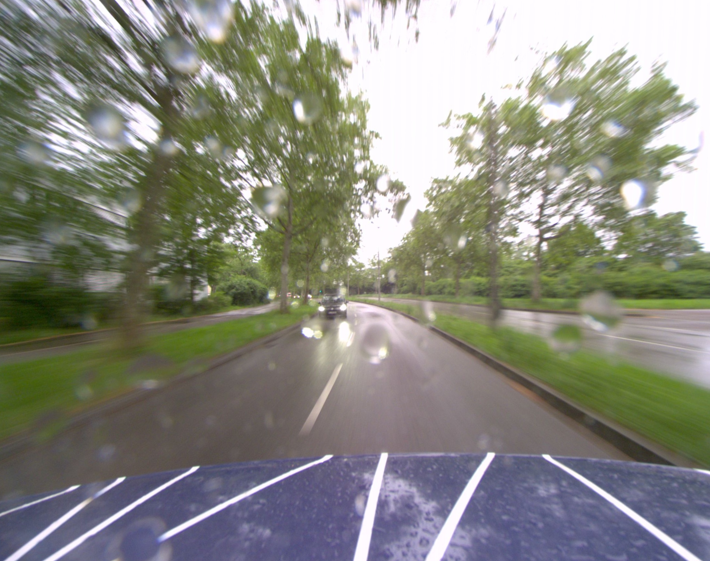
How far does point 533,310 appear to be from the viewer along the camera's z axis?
19017 millimetres

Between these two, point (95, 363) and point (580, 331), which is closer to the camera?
point (95, 363)

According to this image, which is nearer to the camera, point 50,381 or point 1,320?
point 50,381

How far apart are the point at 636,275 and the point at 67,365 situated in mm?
41356

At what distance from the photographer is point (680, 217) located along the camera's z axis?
36.5m

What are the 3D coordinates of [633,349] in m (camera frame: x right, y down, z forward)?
(7.17, 1.76, 7.32)

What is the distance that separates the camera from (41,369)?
7.20 metres

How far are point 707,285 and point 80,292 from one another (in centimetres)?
4373

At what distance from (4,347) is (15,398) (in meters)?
8.22

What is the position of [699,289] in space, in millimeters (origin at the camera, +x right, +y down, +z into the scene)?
(30293, 766, 24763)

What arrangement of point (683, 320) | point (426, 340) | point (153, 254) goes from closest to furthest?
1. point (426, 340)
2. point (683, 320)
3. point (153, 254)

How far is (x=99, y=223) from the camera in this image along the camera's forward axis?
15.6m

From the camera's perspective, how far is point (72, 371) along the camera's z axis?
6.79 metres

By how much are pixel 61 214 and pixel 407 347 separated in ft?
58.5

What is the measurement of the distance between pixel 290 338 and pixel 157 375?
6.57m

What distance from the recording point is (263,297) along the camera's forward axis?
48.0 metres

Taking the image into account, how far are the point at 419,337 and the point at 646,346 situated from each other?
21.2 feet

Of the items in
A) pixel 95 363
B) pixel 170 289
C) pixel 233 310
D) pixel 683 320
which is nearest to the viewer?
pixel 95 363

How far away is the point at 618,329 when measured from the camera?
10695 millimetres

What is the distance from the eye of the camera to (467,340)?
822 centimetres

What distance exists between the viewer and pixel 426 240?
36499 mm

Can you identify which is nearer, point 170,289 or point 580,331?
point 580,331

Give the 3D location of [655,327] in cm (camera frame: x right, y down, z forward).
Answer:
(1135, 176, 1071)
